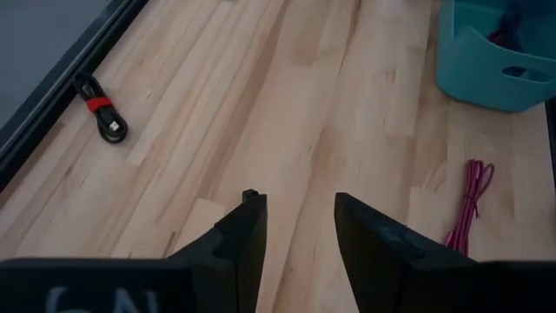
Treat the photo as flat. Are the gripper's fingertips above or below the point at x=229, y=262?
Above.
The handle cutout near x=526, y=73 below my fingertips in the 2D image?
No.
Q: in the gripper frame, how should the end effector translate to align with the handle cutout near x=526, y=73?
Right 32cm and up 4cm.
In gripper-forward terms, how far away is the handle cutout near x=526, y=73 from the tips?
30cm.
